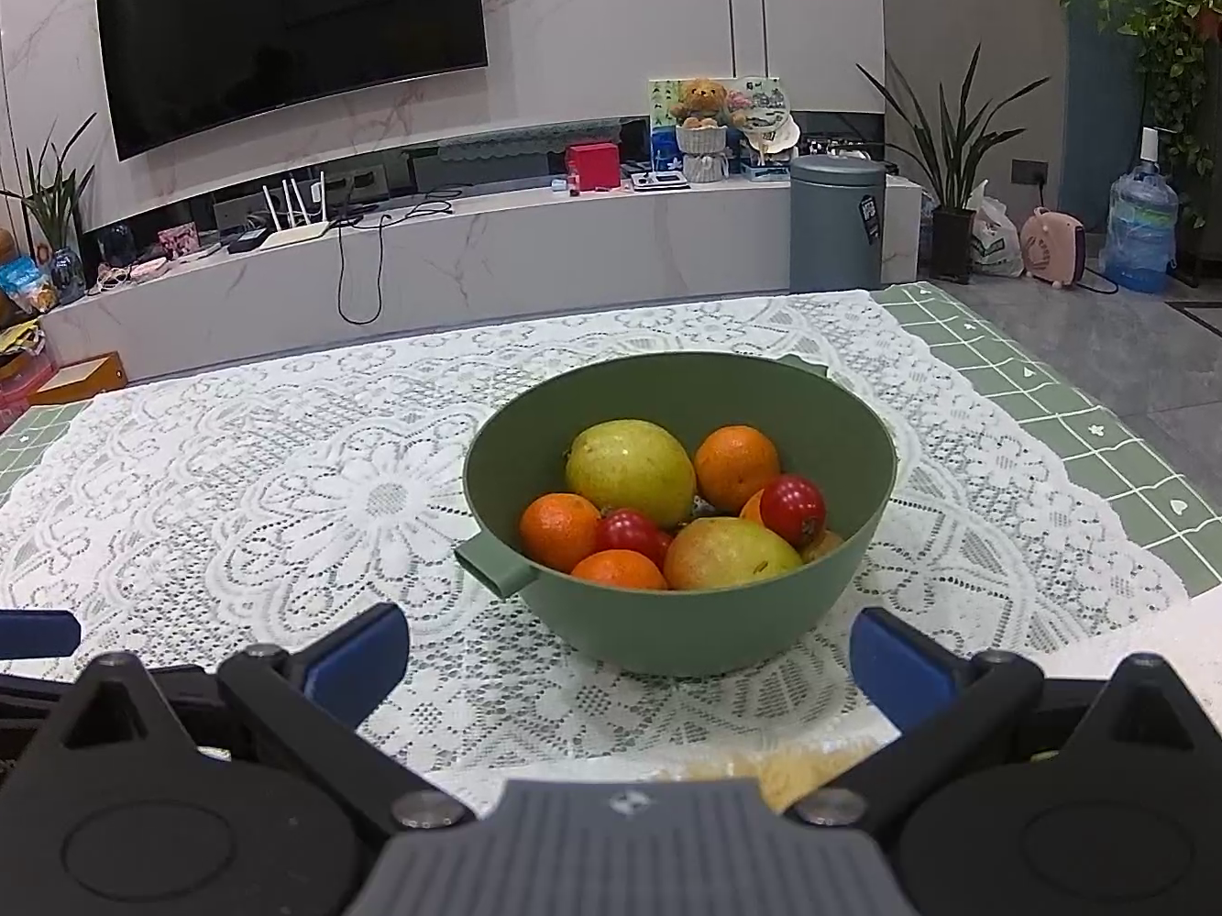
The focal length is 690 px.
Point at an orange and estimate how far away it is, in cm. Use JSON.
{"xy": [735, 461], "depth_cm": 36.5}
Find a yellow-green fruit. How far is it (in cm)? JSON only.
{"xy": [629, 461], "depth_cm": 35.0}
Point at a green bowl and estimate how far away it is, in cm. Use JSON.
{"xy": [827, 436], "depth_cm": 35.6}
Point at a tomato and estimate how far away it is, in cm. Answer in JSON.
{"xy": [791, 507], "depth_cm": 30.7}
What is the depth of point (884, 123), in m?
1.93
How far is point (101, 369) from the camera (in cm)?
166.7
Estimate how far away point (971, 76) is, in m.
1.64
